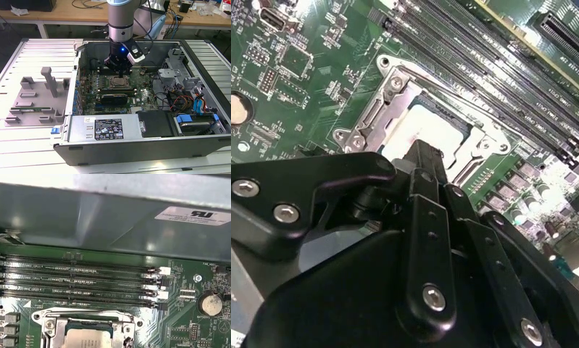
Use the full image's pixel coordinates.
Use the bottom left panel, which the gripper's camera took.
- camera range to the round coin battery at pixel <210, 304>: 20.0 cm
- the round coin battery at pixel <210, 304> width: 2.4 cm
